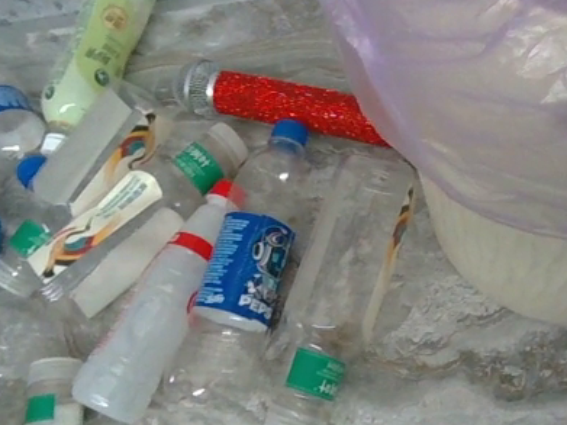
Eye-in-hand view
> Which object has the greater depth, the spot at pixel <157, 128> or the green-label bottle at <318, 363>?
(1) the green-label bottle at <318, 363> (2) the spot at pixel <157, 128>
2
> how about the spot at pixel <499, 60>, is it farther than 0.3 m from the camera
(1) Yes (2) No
2
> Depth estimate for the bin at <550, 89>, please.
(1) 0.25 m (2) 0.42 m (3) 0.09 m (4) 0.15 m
4
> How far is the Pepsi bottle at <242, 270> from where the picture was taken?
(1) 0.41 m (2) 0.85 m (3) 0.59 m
1
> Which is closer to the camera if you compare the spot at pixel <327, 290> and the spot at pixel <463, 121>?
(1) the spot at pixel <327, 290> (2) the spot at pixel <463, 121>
2
